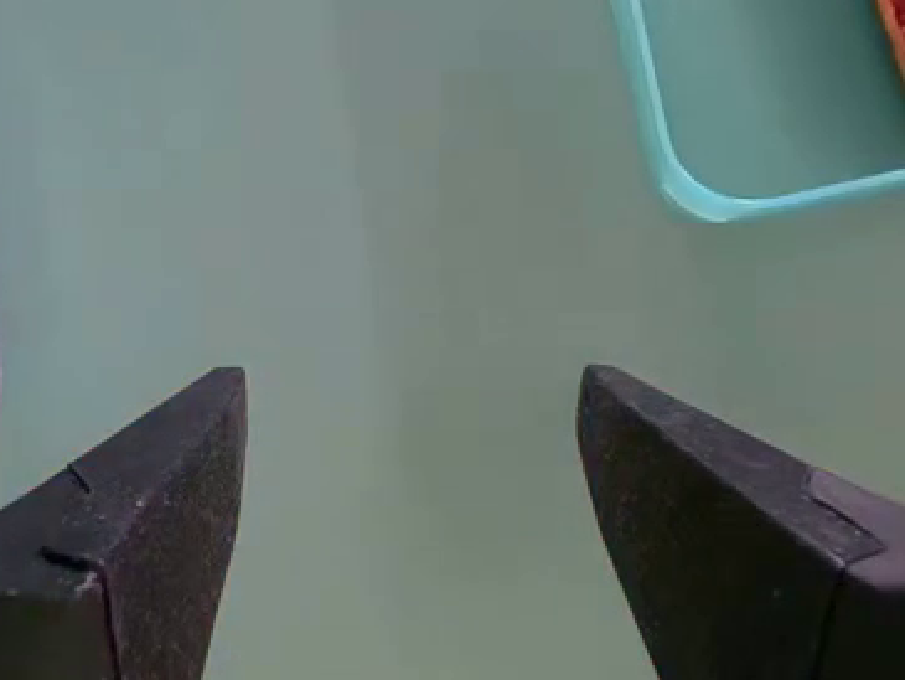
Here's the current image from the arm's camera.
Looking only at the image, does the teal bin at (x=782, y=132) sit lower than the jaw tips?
no
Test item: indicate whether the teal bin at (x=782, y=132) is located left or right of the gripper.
right
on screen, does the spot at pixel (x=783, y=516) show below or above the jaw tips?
below
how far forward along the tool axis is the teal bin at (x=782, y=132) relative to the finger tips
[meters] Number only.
0.141
